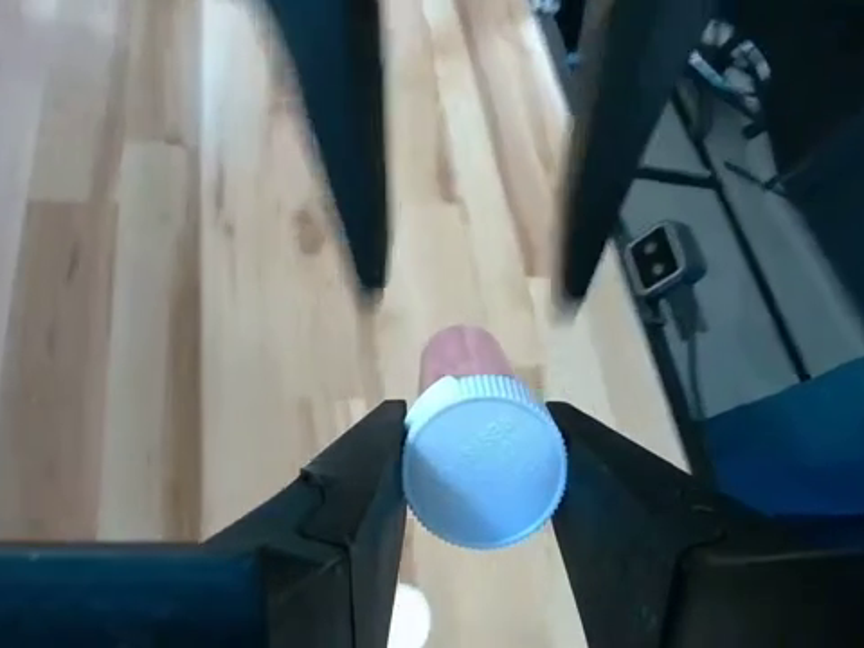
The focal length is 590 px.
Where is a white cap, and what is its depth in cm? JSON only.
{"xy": [486, 459], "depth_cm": 8.8}
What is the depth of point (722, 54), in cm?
245.5
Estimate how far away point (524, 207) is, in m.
0.46
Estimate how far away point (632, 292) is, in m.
0.46
